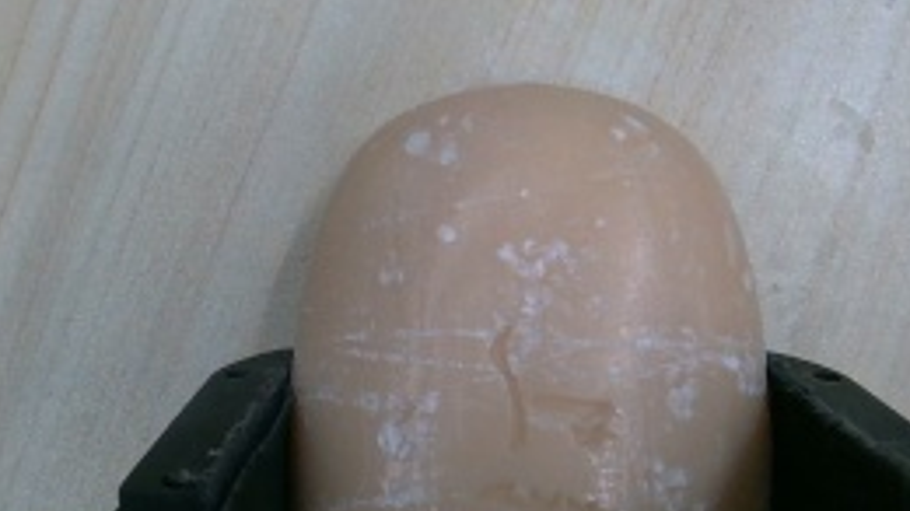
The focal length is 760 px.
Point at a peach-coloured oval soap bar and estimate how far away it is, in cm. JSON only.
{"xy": [533, 428], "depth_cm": 7.4}
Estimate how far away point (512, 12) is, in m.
0.11
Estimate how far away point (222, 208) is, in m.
0.11
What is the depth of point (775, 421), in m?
0.09
